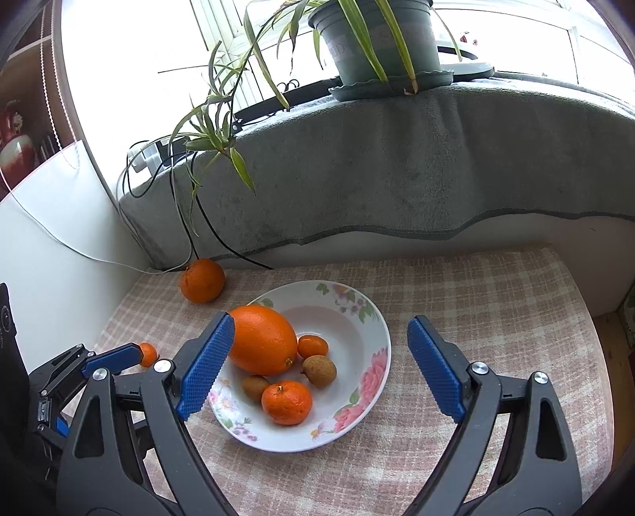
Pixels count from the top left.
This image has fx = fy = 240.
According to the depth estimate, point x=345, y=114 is 219 mm from the camera.
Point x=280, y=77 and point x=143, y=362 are 1115 mm apart.
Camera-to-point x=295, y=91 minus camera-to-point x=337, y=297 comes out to 71 mm.
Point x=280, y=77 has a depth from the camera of 875 mm.
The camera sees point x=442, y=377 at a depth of 70 mm.
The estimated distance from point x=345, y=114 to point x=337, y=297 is 186 mm.
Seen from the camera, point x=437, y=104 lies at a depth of 180 mm.
